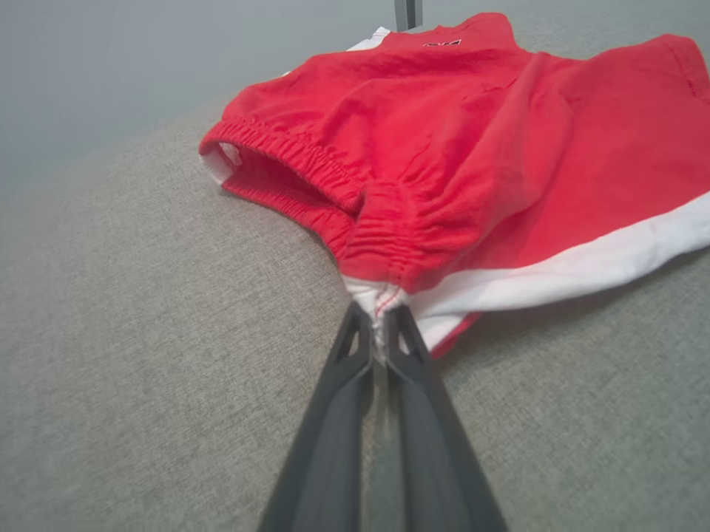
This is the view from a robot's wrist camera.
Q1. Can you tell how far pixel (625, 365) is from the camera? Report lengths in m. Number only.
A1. 0.127

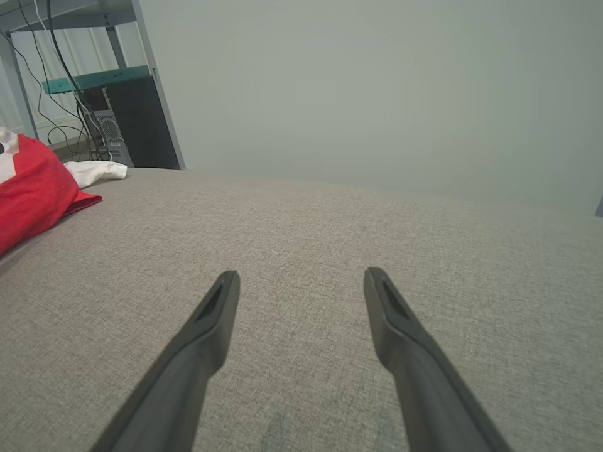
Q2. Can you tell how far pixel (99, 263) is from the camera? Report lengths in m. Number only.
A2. 0.252

